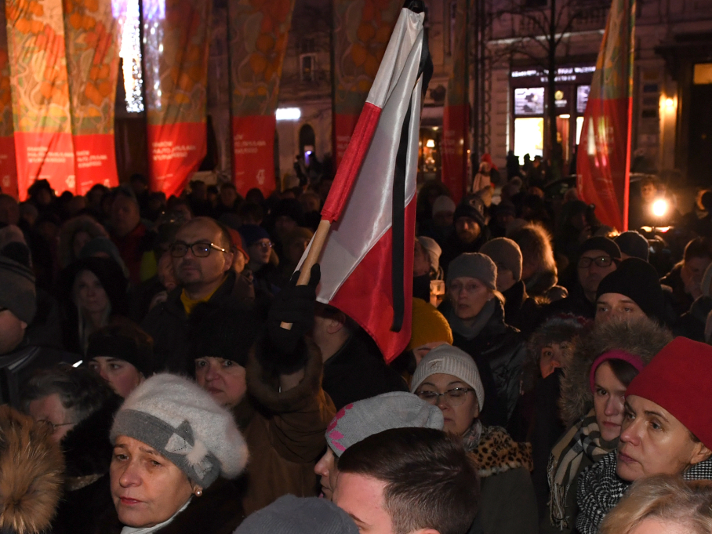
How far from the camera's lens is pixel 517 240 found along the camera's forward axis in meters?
6.82

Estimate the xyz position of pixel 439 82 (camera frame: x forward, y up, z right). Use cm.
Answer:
(3991, 920, 416)

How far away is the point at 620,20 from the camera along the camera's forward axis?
951cm

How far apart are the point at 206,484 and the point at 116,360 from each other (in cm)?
149

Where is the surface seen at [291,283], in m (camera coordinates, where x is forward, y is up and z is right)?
(2.81, -0.06, -0.23)

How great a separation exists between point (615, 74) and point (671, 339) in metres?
6.95

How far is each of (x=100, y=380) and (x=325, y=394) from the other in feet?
3.25

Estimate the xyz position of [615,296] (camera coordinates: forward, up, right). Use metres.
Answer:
(4.69, -0.17, 1.51)

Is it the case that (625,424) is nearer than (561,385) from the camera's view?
Yes

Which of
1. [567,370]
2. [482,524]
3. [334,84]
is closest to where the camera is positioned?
[482,524]

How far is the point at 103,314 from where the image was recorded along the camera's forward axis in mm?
5510

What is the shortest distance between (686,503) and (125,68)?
25.9 metres

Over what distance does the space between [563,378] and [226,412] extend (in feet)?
5.50

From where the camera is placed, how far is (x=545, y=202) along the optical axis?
12.2m

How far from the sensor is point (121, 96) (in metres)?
28.9

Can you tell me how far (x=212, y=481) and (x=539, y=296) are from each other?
175 inches

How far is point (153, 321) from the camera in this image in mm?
4857

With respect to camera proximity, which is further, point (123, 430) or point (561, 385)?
point (561, 385)

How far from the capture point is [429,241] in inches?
288

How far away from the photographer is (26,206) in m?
10.1

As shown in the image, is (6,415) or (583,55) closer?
(6,415)

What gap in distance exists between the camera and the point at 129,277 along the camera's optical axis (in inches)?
273

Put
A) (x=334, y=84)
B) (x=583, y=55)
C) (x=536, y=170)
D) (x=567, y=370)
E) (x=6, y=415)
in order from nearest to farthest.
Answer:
1. (x=6, y=415)
2. (x=567, y=370)
3. (x=334, y=84)
4. (x=536, y=170)
5. (x=583, y=55)
